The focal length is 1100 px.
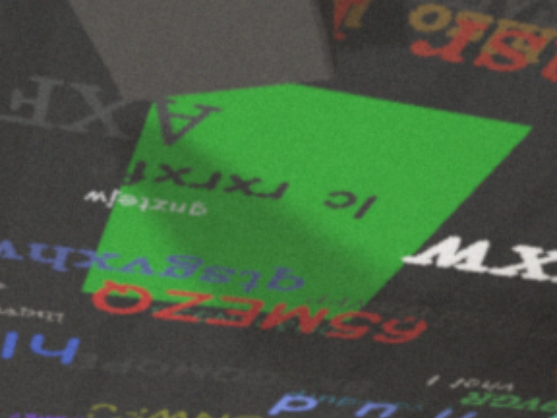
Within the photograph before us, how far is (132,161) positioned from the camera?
8.52 inches

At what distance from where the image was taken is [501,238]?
247mm

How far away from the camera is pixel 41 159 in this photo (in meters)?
0.216

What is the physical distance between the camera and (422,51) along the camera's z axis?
18.4 cm

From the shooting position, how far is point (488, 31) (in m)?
0.180

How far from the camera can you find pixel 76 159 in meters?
0.216
